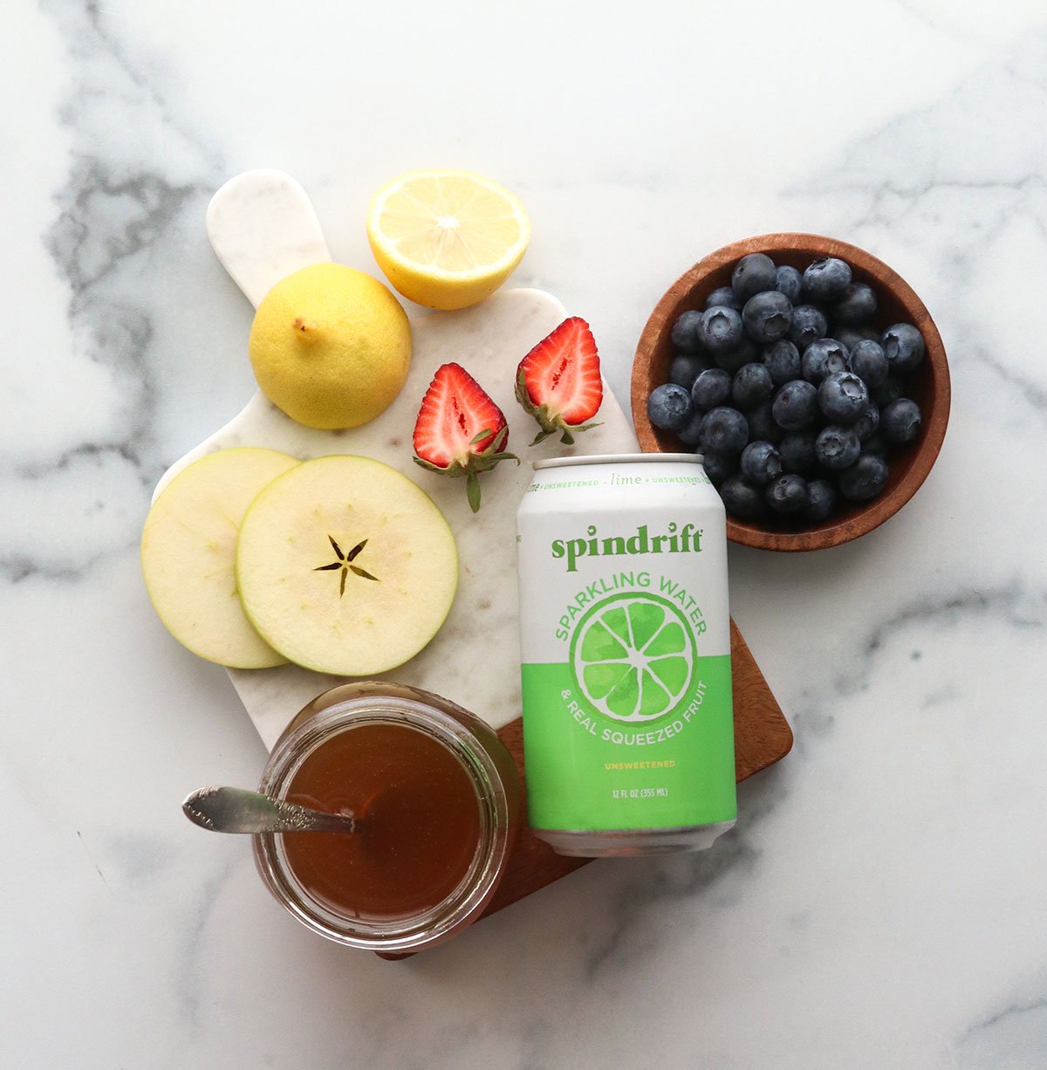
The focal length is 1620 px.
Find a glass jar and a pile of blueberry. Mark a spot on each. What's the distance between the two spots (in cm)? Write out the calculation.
Glass jar: pixel (373, 853), depth ≈ 49.7 cm
Pile of blueberry: pixel (790, 389), depth ≈ 52.2 cm
Gap in the image plane ≈ 19.6 cm
Depth gap = 52.2 − 49.7 = 2.5 cm
Total distance = √(gap in the image plane² + depth gap²) = √(19.6² + 2.5²) = 19.8 cm
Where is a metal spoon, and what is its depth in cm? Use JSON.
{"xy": [259, 814], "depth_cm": 46.1}
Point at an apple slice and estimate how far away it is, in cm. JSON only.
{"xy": [345, 565], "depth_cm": 53.9}
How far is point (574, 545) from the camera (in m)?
0.489
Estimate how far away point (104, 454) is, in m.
0.565
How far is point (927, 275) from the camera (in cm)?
57.2
